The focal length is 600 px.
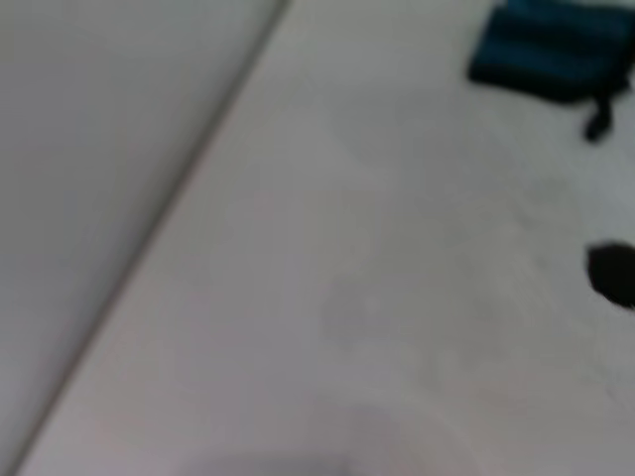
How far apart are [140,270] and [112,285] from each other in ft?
0.074

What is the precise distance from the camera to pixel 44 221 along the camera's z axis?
1.273 feet

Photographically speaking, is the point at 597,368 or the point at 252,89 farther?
the point at 252,89

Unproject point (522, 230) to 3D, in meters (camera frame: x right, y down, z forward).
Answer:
(0.132, -0.006, 0.380)

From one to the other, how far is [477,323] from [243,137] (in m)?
0.227

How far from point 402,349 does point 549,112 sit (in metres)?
0.196

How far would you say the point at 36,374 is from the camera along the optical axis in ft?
1.331

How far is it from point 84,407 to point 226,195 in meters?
0.170

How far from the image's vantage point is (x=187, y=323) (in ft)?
1.312

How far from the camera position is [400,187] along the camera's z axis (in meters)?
0.410

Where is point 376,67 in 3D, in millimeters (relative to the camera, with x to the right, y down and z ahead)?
(51, -134, 471)

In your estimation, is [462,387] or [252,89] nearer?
[462,387]

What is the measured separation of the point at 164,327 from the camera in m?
0.404

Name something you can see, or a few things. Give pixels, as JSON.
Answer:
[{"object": "blob", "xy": [615, 273]}]

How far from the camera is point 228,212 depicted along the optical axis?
0.429 metres

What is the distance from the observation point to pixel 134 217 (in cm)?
44.3

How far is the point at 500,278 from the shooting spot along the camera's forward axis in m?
0.369
